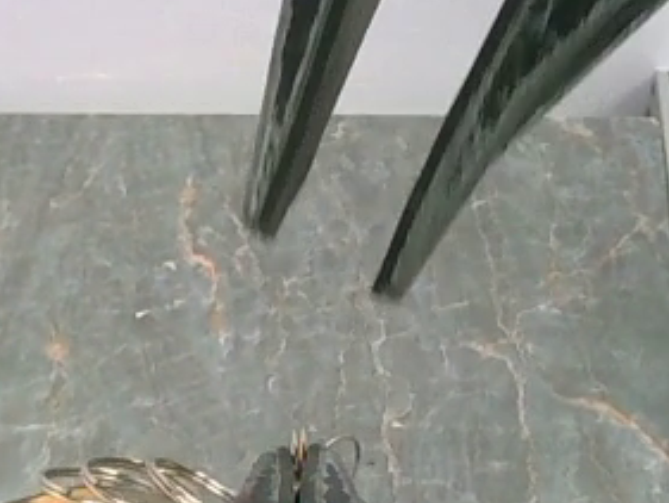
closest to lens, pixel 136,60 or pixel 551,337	pixel 551,337
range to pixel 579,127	0.70 m
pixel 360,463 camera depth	0.48 m
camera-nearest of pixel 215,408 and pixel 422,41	pixel 215,408
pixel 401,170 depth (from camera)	0.68 m
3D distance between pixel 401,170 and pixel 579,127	0.14 m
